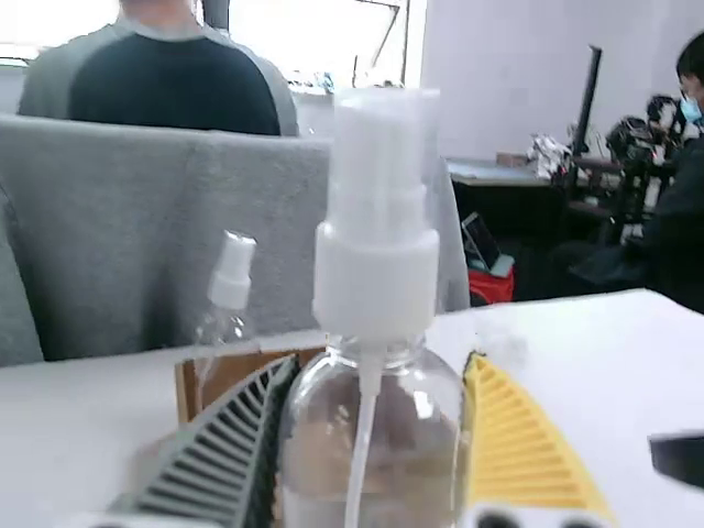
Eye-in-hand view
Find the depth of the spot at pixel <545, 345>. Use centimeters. Depth: 52.7 cm.
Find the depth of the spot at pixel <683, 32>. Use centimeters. Depth: 287.9 cm.
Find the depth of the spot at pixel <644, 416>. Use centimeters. Depth: 42.7 cm.
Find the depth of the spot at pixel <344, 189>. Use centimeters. Depth: 9.0 cm.
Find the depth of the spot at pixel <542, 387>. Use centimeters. Depth: 45.4 cm.
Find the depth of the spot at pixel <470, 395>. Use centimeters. Depth: 10.9 cm.
